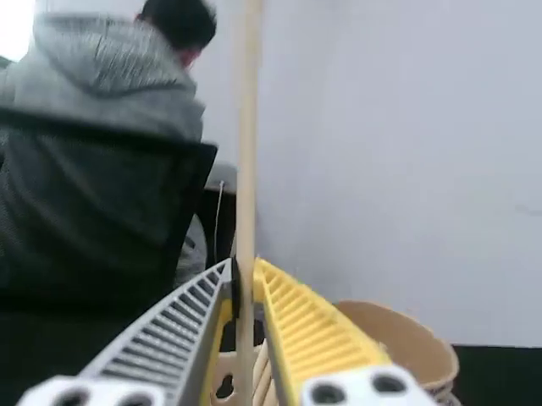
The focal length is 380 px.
Prompt: Is the spot at x=340, y=64 out past 2 ft from the camera?
(A) Yes
(B) No
Response: (A) Yes

Prompt: Report the point-to-point distance between the spot at x=441, y=122 and the spot at x=325, y=237.
(A) 3.2 ft
(B) 1.0 ft
(C) 1.8 ft
(D) 0.6 ft
Response: (C) 1.8 ft

Prompt: What is the depth value of the spot at x=120, y=367?
(A) 0.1 ft
(B) 0.6 ft
(C) 1.2 ft
(D) 0.3 ft
Response: (D) 0.3 ft

